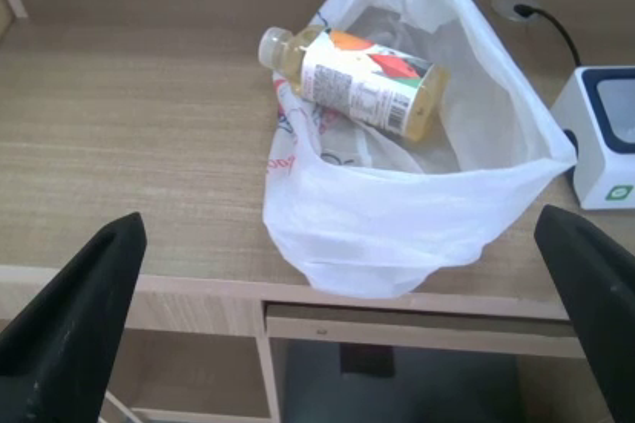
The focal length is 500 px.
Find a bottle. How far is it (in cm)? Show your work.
Location: (355, 77)
Edge pixels: (261, 43), (436, 107)
Size in the image = √((436 − 261)² + (107 − 43)²) = 186 px
Actual size ≈ 17.0 cm
Depth = focal length × actual size / size in the image = 500 × 17.0 / 186 = 45.7 cm
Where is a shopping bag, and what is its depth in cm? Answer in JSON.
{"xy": [416, 193], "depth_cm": 28.9}
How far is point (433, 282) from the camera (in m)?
0.374
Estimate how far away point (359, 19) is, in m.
0.480
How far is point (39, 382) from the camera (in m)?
0.079
